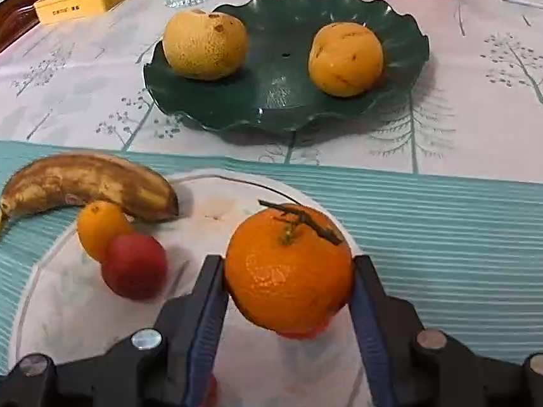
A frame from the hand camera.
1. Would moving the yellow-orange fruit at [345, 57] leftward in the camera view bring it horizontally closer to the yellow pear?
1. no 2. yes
2. yes
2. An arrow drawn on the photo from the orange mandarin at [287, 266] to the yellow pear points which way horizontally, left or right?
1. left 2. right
1. left
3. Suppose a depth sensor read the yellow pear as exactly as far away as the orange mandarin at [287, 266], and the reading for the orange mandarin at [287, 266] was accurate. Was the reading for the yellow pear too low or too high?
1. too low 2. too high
1. too low
